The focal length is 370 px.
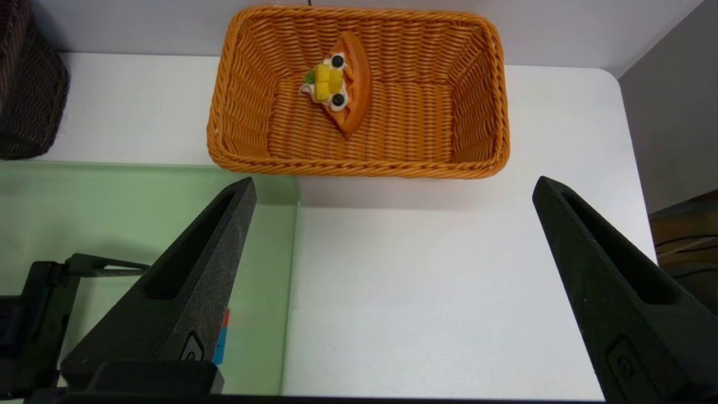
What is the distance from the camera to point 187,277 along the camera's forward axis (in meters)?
0.084

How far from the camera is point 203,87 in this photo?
47.4 centimetres

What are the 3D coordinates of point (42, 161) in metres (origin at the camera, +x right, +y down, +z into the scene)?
(-0.383, -0.051, 0.432)

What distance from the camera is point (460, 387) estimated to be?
0.364 metres

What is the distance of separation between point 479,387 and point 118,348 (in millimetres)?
377

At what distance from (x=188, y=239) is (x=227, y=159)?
0.933 ft

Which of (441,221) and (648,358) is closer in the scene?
(648,358)

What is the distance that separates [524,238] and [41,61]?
590 millimetres

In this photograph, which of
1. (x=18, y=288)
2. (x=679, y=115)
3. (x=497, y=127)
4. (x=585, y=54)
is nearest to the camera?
(x=497, y=127)

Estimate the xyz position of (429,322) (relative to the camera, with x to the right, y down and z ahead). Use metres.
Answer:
(0.071, 0.124, 0.383)

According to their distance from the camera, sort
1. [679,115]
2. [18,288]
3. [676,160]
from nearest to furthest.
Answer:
[18,288]
[679,115]
[676,160]

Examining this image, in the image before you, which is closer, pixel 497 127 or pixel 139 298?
pixel 139 298

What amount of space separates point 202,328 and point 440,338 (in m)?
0.340

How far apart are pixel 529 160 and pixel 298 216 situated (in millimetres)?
288

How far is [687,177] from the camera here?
29.70 inches

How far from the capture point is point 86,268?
32.9 centimetres

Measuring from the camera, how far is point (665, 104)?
693mm

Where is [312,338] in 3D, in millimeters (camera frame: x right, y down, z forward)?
(-52, 140, 378)

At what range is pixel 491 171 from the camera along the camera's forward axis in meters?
0.345

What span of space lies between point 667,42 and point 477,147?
0.445 m

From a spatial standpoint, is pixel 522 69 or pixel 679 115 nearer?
pixel 522 69

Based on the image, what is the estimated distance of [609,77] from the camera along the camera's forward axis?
0.489 m

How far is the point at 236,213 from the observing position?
100mm
